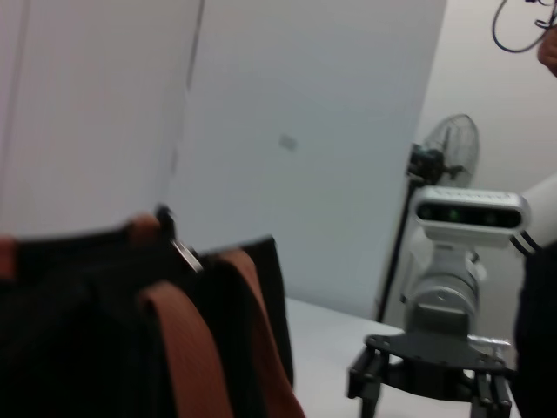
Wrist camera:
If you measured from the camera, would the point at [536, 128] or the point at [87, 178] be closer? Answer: The point at [87, 178].
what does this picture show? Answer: it shows a black bag with reddish-brown straps in front, with a robot arm carrying a camera and gripper on the right.
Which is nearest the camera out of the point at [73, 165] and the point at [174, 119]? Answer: The point at [73, 165].
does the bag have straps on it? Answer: yes, it has straps on it.
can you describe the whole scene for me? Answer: a dark bag with reddish-brown straps fills the lower left, close up and a bit blurry. on the right there's a robot arm with a camera mounted above a black gripper, over a white surface. behind them are pale walls or panels and a standing fan.
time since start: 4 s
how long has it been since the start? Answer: it's been 4 seconds since the start.
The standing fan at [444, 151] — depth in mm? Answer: About 2132 mm.
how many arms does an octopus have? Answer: eight arms
